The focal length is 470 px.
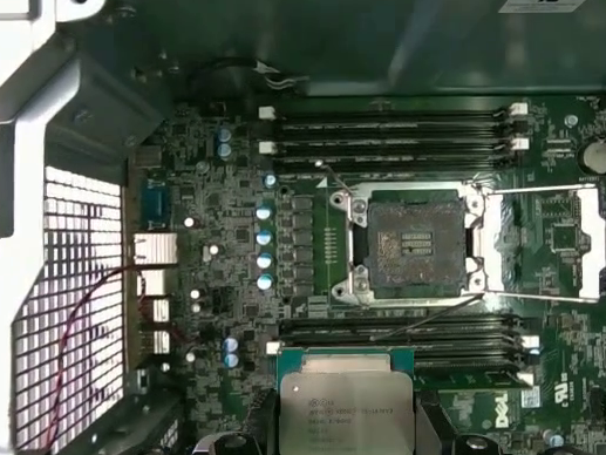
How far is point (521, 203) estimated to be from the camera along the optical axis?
281mm

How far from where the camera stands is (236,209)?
0.934 ft

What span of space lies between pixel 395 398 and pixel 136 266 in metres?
0.164

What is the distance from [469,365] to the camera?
0.898 feet

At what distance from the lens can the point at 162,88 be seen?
0.755 feet

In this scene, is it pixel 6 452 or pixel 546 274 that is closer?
pixel 6 452

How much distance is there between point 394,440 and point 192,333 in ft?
0.545

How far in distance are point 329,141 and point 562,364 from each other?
19.7 centimetres

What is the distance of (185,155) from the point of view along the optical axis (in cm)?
28.6

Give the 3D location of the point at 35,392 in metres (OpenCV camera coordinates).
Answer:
(-0.089, 0.055, 0.157)

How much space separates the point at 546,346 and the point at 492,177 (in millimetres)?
109

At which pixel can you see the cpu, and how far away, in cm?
[346,418], 14.8 cm

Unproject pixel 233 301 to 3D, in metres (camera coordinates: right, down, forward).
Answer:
(-0.042, 0.045, 0.283)

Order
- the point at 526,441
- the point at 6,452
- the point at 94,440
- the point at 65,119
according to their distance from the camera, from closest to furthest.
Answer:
the point at 6,452
the point at 65,119
the point at 94,440
the point at 526,441

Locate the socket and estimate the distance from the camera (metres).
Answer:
(417, 245), 0.279 metres

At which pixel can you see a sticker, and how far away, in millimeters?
(545, 0), 171 millimeters

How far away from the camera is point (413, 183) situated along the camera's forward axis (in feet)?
0.921

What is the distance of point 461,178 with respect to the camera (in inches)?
11.04

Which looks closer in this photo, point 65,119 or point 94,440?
point 65,119

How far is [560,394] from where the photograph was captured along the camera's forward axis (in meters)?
0.277
